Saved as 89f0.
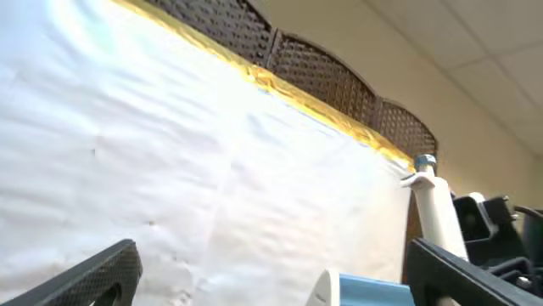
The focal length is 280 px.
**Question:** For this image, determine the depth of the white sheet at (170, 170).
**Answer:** about 65.1 cm

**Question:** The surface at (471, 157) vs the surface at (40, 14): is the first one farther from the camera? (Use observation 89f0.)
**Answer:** yes

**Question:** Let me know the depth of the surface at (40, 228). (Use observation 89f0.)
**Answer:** about 51.8 cm

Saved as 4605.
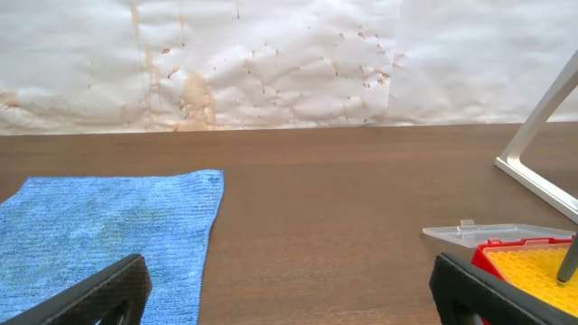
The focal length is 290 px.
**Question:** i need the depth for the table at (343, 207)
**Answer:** about 39.3 cm

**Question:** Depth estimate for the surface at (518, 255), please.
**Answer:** about 24.1 cm

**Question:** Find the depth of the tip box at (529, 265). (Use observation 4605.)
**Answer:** about 23.1 cm

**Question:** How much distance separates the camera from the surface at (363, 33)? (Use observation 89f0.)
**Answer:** about 202.1 cm

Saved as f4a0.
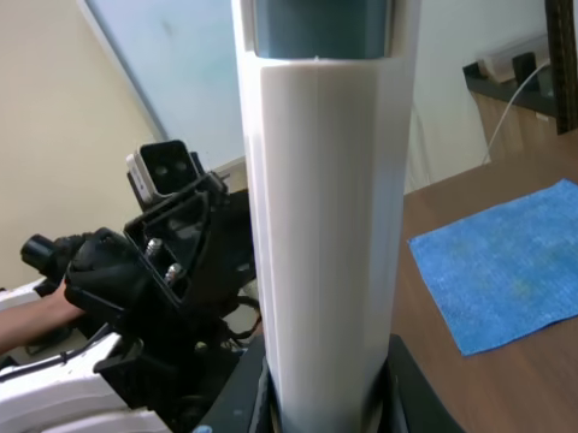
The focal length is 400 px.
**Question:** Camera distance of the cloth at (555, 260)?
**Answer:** about 52.1 cm

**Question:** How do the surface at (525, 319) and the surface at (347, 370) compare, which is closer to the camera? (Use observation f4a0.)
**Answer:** the surface at (347, 370)

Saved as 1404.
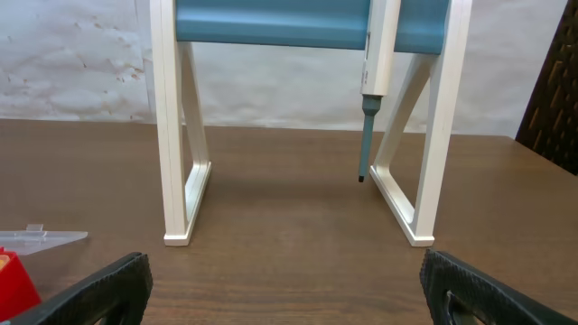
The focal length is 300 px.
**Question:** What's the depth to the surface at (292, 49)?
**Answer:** about 57.6 cm

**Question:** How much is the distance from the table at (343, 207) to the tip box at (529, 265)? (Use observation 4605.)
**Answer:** about 20.0 cm

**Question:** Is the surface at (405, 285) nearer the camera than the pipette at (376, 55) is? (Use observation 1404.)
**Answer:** no

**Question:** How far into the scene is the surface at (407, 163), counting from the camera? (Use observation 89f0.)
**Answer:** about 113.9 cm

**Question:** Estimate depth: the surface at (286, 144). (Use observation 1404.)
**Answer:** about 57.3 cm

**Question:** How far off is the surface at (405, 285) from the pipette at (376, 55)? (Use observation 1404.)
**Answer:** about 23.3 cm

